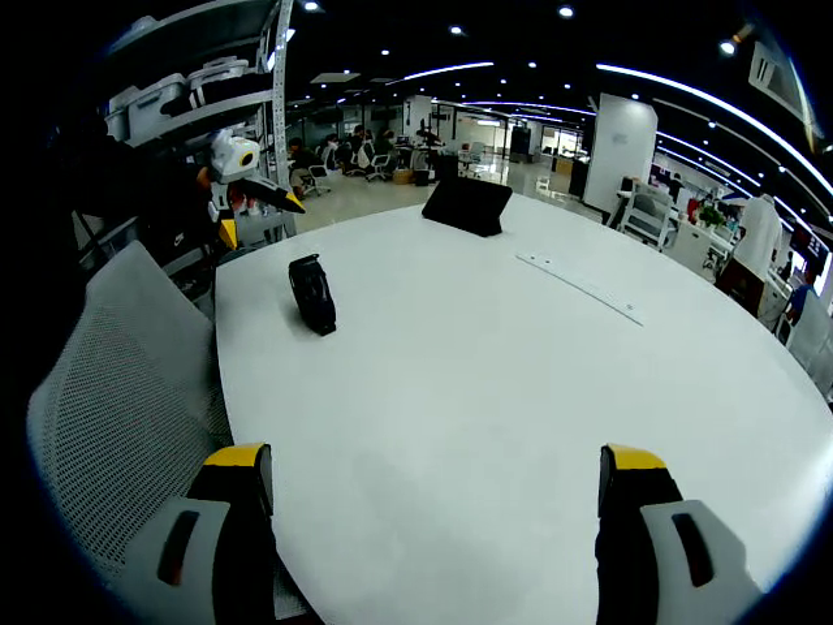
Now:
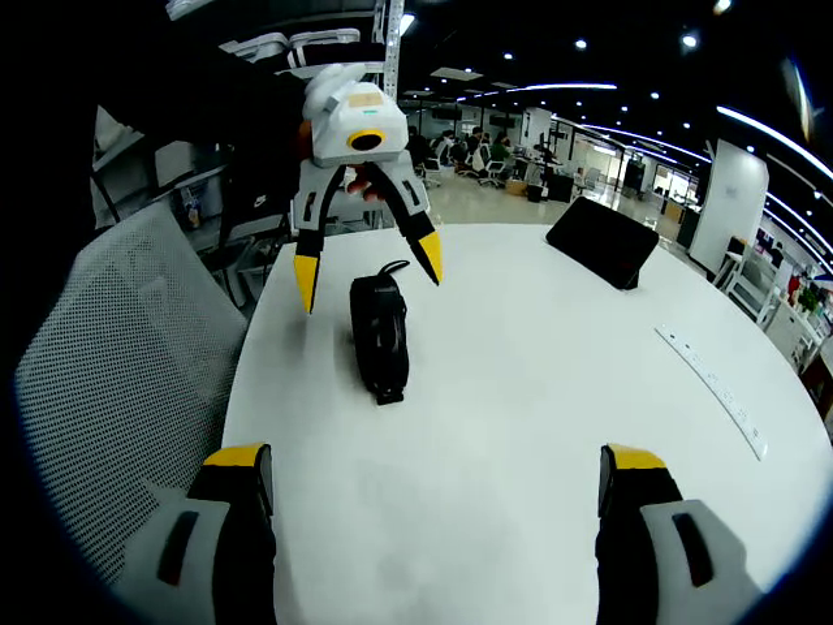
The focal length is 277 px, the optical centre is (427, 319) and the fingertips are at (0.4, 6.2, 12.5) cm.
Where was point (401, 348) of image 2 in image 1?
[327, 295]
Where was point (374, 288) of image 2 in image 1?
[303, 263]
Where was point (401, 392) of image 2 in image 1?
[334, 323]
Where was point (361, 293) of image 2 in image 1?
[295, 269]
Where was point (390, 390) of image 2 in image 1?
[326, 324]
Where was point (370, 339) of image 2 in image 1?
[307, 290]
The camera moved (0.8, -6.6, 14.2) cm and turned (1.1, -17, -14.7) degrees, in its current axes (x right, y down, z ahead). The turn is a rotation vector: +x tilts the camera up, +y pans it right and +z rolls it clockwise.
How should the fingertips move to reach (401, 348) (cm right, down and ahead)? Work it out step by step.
Same point in image 1: (327, 295)
Lens distortion: small
Corrected for the turn = (327, 295) rotated by (-1.1, 17, 14.7) degrees = (420, 288)
Disparity in y = 288 − 348 = -60 px
Pixels from centre = 288 − 319 = -31 px
Depth = (focal length × move down − pixels from centre × move ahead) ÷ disparity = (277 × (-6.6) − (-31) × 14.2) ÷ (-60) = (-1828.2 − (-440.2)) ÷ (-60) = -1388 ÷ (-60) = 23.1 cm
Right of the camera = (x − centre x) × depth ÷ focal length = (401 − 427) × 23.1 ÷ 277 = -2.2 cm
Down from the camera = (y − centre y) × depth ÷ focal length = (348 − 319) × 23.1 ÷ 277 = 2.4 cm
Offset = (right, down, depth) − fingertips = (-2.2, 2.4, 23.1) − (0.4, 6.2, 12.5) = (-2.6, -3.8, 10.6) cm
Between the fingers? no
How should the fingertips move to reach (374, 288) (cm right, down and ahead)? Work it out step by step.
Same point in image 1: (303, 263)
Lens distortion: too large to triangulate
Depth ≈ 22.2 cm
Right of the camera ≈ -4.4 cm
Down from the camera ≈ -2.6 cm
Offset = (right, down, depth) − fingertips = (-4.4, -2.6, 22.2) − (0.4, 6.2, 12.5) = (-4.8, -8.8, 9.7) cm
Between the fingers? no
